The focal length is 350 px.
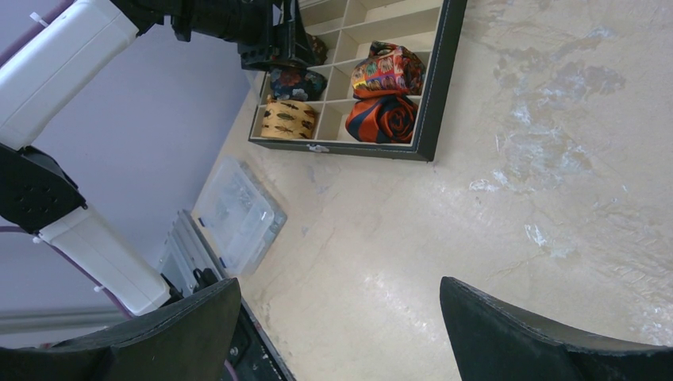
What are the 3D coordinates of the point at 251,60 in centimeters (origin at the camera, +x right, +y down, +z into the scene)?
(-13.4, -19.7, 50.5)

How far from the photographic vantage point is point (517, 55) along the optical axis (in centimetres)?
39.0

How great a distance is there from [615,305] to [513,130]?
19.2cm

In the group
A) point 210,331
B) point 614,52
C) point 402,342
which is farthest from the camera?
point 402,342

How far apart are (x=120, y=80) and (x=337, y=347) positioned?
1.908ft

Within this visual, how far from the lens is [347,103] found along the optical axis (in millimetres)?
491

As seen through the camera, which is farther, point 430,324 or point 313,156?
point 313,156

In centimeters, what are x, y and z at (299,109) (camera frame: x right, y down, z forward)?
(-6.7, -13.2, 53.7)

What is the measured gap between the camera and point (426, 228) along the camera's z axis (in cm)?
42.0

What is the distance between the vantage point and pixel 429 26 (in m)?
0.459

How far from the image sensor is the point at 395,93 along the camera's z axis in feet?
1.325

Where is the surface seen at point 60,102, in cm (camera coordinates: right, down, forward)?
(-30.2, -9.9, 36.5)

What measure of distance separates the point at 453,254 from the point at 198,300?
336 mm

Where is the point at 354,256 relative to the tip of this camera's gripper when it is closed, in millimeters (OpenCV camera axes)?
(19, 50, 335)

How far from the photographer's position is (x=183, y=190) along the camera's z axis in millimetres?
792

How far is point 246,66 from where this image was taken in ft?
1.702

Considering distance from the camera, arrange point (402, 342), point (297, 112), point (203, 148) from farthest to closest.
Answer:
1. point (203, 148)
2. point (297, 112)
3. point (402, 342)

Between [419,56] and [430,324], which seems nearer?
[430,324]

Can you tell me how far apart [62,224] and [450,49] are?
0.508 metres

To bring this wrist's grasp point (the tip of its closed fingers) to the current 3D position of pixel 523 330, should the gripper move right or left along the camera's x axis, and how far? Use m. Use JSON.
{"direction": "right", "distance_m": 0.046}

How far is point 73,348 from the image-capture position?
63 mm

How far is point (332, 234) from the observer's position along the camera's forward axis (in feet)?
1.687

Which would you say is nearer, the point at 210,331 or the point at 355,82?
the point at 210,331

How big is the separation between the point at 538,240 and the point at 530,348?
0.311 metres

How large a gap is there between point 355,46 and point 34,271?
0.751 metres

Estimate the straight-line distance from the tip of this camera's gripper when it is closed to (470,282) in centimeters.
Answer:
27.6

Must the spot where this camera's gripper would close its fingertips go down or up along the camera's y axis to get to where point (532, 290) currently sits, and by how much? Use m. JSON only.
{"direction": "down", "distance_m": 0.058}
